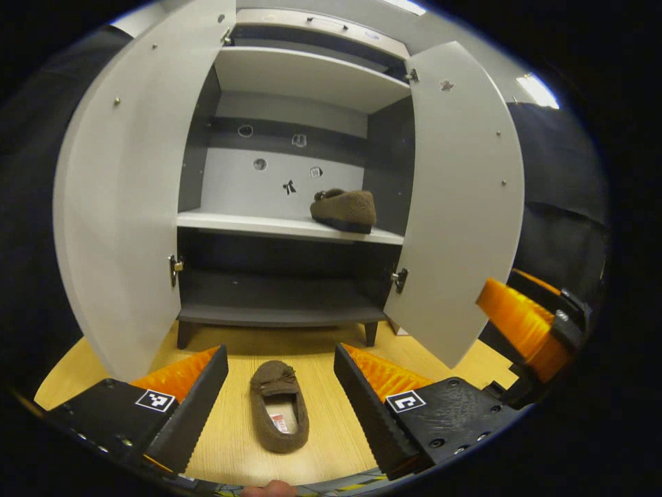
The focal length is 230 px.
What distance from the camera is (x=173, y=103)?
19.0cm

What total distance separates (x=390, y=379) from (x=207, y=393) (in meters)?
0.102

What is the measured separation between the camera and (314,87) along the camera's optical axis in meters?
0.518

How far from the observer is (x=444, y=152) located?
380 mm

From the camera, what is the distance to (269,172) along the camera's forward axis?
2.066 ft

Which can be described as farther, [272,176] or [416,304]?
[272,176]

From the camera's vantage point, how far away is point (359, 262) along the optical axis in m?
0.723

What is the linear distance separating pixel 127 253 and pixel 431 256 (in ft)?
1.702

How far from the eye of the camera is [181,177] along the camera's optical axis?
1.149ft

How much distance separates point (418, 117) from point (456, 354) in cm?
59.3

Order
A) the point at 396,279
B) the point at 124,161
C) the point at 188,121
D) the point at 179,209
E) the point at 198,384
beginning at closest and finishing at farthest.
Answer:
the point at 198,384, the point at 124,161, the point at 188,121, the point at 179,209, the point at 396,279

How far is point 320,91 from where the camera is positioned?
1.769ft

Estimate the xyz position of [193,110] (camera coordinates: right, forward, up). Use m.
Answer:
(-0.246, 0.282, 0.310)

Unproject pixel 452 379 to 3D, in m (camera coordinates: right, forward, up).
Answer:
(0.065, 0.080, -0.072)

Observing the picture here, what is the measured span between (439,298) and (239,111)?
794mm

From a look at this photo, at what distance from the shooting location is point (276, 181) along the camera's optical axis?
2.128ft

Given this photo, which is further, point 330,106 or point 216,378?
point 330,106

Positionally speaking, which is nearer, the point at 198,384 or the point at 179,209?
the point at 198,384

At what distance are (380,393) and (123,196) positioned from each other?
0.289m

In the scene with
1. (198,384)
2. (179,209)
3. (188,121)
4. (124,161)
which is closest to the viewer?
(198,384)

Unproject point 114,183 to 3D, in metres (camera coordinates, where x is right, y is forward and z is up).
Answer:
(-0.203, 0.125, 0.075)

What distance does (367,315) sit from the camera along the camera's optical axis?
53.0 cm

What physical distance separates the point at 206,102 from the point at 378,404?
0.668 metres
